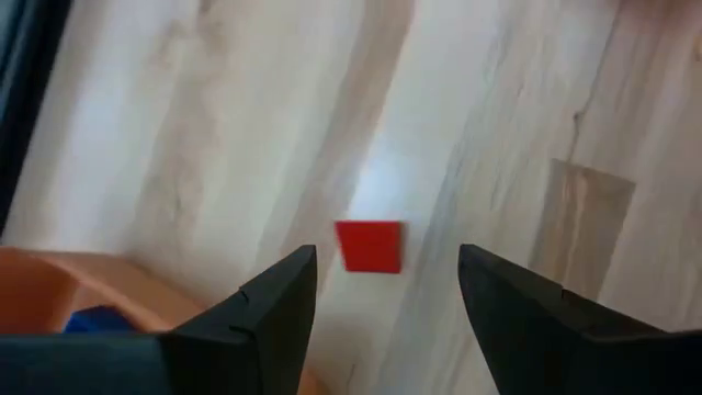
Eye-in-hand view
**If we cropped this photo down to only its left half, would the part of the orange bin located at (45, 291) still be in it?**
Yes.

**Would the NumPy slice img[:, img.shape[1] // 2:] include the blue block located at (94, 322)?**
No.

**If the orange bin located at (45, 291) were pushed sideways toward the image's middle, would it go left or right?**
Right.

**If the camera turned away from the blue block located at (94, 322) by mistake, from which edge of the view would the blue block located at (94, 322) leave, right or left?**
Left.

